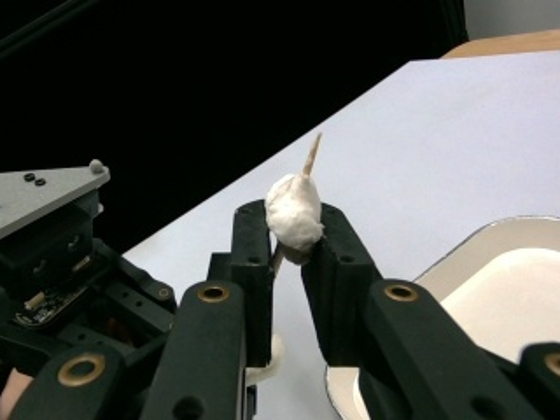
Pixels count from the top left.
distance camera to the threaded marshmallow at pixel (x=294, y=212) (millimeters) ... 93
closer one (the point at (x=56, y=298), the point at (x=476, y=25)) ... point at (x=56, y=298)
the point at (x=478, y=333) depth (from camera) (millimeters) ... 193
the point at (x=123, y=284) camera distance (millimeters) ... 189
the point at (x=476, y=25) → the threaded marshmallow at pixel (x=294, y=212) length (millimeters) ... 1499
